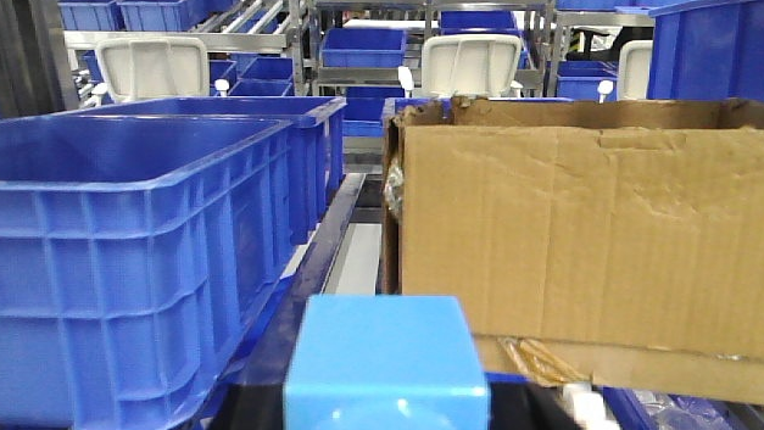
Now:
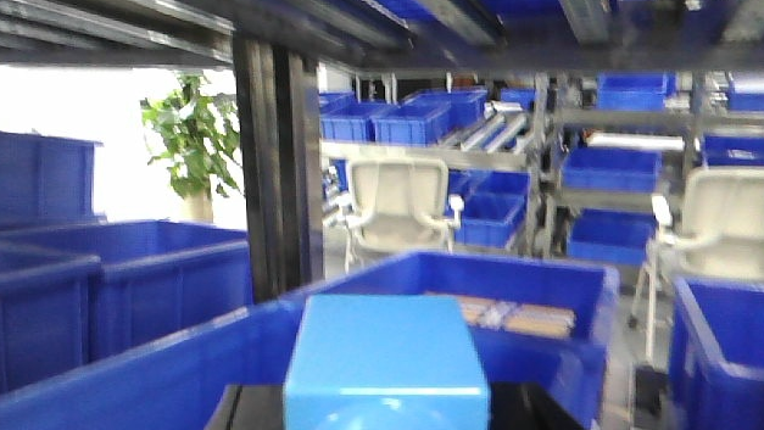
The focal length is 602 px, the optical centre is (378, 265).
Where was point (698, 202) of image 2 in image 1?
[432, 66]
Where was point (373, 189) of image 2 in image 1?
[130, 73]
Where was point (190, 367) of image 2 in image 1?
out of view
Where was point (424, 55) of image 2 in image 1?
out of view
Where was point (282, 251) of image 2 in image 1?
[30, 94]
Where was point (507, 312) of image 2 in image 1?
hidden
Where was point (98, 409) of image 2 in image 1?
out of view
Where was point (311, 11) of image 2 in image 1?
out of view
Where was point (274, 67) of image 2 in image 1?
out of view
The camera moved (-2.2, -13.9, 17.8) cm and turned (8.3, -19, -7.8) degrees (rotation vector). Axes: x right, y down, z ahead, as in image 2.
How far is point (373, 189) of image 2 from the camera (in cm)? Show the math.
In image 1: (130, 73)
Lens distortion: small
Without the rotation = (130, 73) rotated by (-8.3, 19, 7.8) degrees = (366, 160)
Disparity in y = 160 − 189 = -29 px
Pixels from centre = 160 − 265 = -105 px
Depth = (focal length × move down − pixels from centre × move ahead) ÷ disparity = (602 × (-13.9) − (-105) × 17.8) ÷ (-29) = (-8367.8 − (-1869)) ÷ (-29) = -6498.8 ÷ (-29) = 224.1 cm
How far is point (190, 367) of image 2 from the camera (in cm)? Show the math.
In image 1: out of view, so can't triangulate
Estimated depth ≈ 51.1 cm
